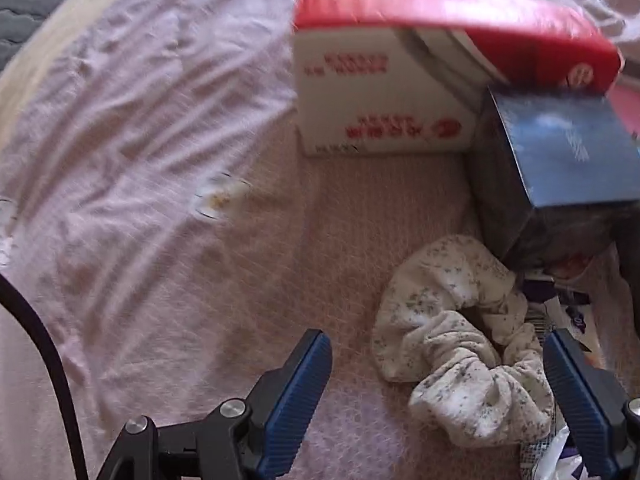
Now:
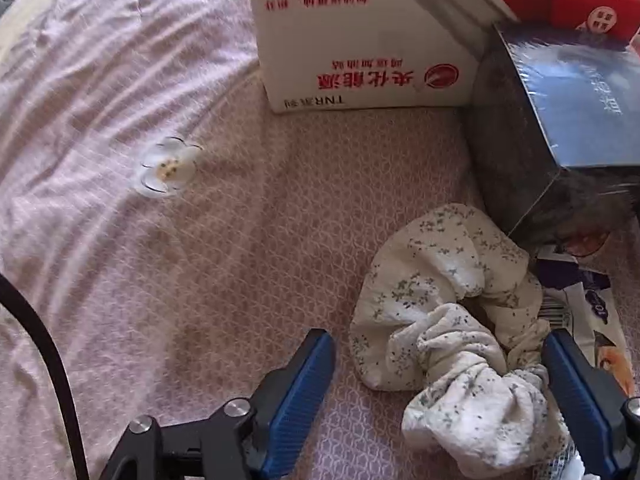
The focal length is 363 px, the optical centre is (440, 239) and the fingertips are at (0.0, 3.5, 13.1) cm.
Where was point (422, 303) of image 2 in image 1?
[429, 310]
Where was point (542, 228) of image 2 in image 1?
[529, 253]
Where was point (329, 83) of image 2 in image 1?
[355, 134]
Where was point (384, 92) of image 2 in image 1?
[400, 142]
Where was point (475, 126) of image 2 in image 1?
[475, 169]
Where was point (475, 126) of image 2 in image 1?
[475, 168]
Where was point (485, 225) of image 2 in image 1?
[481, 251]
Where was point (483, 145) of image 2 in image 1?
[481, 184]
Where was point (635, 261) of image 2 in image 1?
[613, 281]
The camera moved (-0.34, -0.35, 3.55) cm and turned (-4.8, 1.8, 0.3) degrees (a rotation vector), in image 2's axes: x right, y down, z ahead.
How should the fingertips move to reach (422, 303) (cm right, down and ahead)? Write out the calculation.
Match in image 1: (429, 310)
Lens distortion: small
Corrected for the turn = (429, 310) rotated by (4.8, -1.8, -0.3) degrees = (418, 279)
Disparity in y = 279 - 303 = -24 px
Pixels from centre = 279 - 239 = 40 px
Depth = (focal length × move down - pixels from centre × move ahead) / disparity = (363 × (-0.35) - 40 × 3.55) / (-24) = (-127.05 - 142) / (-24) = -269.05 / (-24) = 11.2 cm
Right of the camera = (x - centre x) × depth / focal length = (422 - 440) × 11.2 / 363 = -0.6 cm
Down from the camera = (y - centre y) × depth / focal length = (303 - 239) × 11.2 / 363 = 2.0 cm
Offset = (right, down, depth) - fingertips = (-0.6, 2.0, 11.2) - (0.0, 3.5, 13.1) = (-0.6, -1.5, -1.9) cm
If I closed now, would that point be between the fingertips? no
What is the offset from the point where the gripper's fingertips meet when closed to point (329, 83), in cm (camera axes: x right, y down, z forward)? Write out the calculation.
Match in image 1: (355, 134)
Lens distortion: too large to triangulate
Depth ≈ 14.0 cm
Right of the camera ≈ -4.7 cm
Down from the camera ≈ -6.7 cm
Offset = (right, down, depth) - fingertips = (-4.7, -6.7, 14.0) - (0.0, 3.5, 13.1) = (-4.7, -10.2, 0.9) cm
If I closed now, would that point be between the fingertips? no
